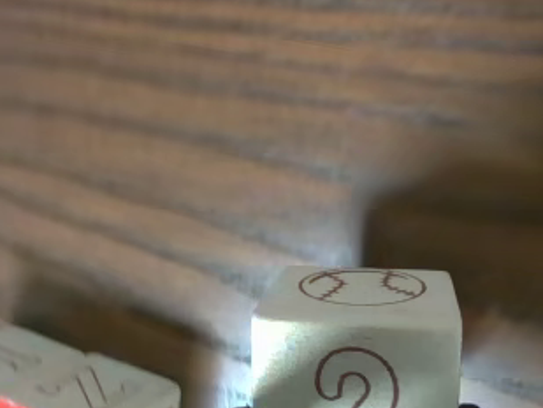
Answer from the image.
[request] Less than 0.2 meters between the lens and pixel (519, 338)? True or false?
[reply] True
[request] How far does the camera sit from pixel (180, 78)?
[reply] About 14.0 centimeters
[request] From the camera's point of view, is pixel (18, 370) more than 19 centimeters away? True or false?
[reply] False
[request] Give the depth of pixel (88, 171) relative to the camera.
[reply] About 15.4 centimeters
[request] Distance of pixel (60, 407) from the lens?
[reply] About 13.1 centimeters
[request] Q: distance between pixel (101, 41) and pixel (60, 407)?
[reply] About 8.7 centimeters
